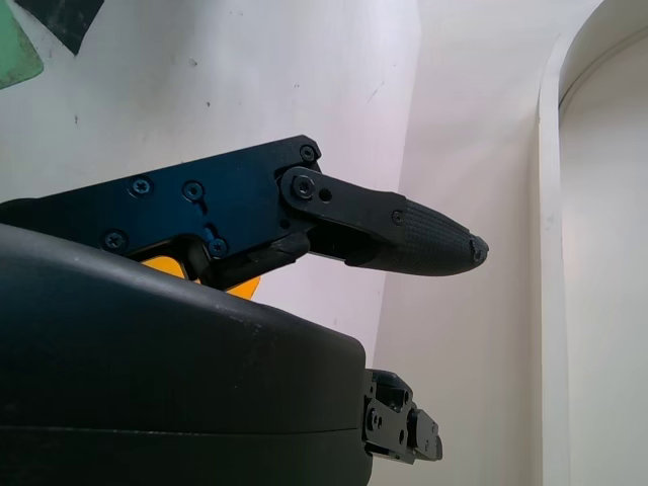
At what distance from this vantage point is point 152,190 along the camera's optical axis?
77 mm

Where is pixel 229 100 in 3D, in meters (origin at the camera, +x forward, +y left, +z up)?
(0.276, 0.072, 0.100)

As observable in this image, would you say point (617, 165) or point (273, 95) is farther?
point (617, 165)

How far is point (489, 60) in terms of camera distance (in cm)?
81.7

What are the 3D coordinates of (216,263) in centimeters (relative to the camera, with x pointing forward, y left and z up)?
(8.3, 2.4, -0.4)

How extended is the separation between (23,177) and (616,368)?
71.2 cm

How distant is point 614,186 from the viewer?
2.220ft

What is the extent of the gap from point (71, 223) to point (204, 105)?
0.205m

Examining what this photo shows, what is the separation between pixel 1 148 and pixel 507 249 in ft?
2.192

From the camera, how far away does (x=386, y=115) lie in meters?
0.635

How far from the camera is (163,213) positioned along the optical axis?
0.253 feet

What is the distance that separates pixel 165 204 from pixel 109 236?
0.038 ft

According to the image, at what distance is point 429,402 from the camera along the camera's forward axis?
60.4 cm

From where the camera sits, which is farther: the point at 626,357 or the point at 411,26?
the point at 411,26

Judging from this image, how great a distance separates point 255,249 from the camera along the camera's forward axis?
8.6cm

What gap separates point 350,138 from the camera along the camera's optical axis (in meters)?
0.500

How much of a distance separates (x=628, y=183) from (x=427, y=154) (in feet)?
1.127

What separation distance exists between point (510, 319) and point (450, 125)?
0.398 metres

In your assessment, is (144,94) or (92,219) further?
(144,94)

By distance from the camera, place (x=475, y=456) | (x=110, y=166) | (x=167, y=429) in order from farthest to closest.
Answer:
(x=475, y=456)
(x=110, y=166)
(x=167, y=429)

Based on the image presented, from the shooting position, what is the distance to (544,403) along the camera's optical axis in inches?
18.99

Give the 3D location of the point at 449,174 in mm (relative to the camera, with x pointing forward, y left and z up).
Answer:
(755, -221, 131)

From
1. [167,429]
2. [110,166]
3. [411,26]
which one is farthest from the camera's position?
[411,26]
